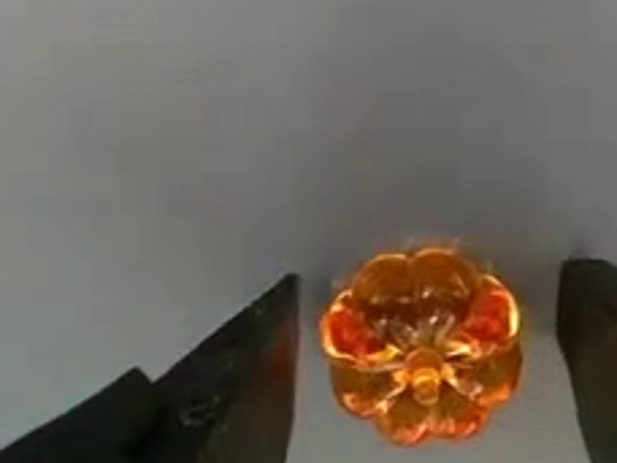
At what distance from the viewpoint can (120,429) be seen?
6.5 cm

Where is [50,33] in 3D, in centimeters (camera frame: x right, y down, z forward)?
(-2.7, -2.1, 9.3)

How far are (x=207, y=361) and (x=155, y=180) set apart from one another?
0.03m

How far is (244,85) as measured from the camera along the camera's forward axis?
9.2 cm

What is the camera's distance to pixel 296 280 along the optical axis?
0.320 ft

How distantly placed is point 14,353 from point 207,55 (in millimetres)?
45

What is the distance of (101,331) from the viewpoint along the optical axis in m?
0.11

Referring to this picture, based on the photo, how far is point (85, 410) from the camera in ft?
0.23

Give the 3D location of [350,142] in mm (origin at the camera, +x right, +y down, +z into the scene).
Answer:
(5, -10, 93)

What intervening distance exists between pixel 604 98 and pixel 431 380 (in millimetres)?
34

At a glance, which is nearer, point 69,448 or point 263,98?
point 69,448

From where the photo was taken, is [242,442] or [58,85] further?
[58,85]

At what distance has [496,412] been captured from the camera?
0.10m

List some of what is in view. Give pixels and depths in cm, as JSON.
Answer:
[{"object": "small orange pumpkin trinket", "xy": [418, 342], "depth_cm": 9.5}]

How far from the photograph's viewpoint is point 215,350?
7.9 cm

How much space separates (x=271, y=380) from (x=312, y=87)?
0.03 meters

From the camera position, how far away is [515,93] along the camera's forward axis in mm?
89

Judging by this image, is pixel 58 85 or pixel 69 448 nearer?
pixel 69 448
